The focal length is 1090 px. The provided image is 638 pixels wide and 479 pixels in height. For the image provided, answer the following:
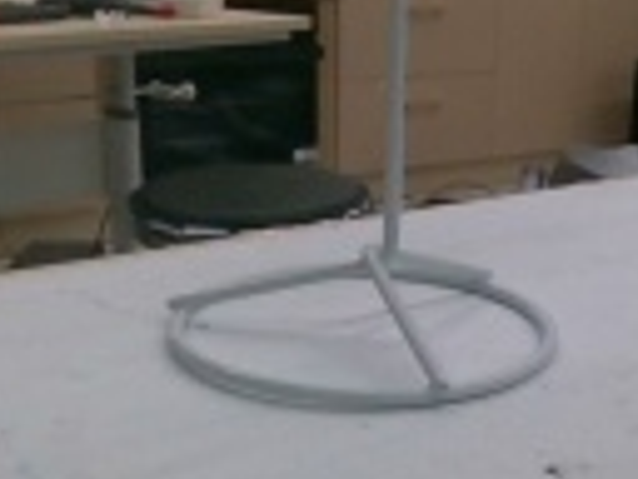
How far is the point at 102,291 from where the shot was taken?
431 millimetres

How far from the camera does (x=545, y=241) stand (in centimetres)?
50.3

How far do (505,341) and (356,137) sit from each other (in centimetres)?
278.4

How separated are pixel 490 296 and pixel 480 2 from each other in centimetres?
291.3

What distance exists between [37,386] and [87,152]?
1.84m

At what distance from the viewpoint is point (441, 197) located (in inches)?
129.62

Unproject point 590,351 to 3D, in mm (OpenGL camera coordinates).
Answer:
(94, -39, -368)

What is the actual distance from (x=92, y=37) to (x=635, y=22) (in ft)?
8.05

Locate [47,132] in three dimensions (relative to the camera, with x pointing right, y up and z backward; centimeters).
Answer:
(-49.6, 19.4, -205.0)

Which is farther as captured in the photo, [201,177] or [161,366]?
[201,177]

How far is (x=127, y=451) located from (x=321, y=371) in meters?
0.08

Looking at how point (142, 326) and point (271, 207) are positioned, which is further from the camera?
point (271, 207)

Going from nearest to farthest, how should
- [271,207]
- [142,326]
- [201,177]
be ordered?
1. [142,326]
2. [271,207]
3. [201,177]

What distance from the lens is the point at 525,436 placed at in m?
0.31

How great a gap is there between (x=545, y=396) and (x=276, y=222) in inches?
38.48

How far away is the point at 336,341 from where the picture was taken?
38.0cm

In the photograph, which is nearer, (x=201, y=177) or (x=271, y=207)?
(x=271, y=207)

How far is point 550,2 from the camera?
3352 millimetres

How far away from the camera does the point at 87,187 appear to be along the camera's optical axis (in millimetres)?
2158

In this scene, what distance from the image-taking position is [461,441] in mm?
304

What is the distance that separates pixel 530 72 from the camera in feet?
11.08

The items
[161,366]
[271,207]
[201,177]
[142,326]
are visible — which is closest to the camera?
[161,366]

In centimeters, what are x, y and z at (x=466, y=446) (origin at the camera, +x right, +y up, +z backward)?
(4.2, -5.9, -30.1)
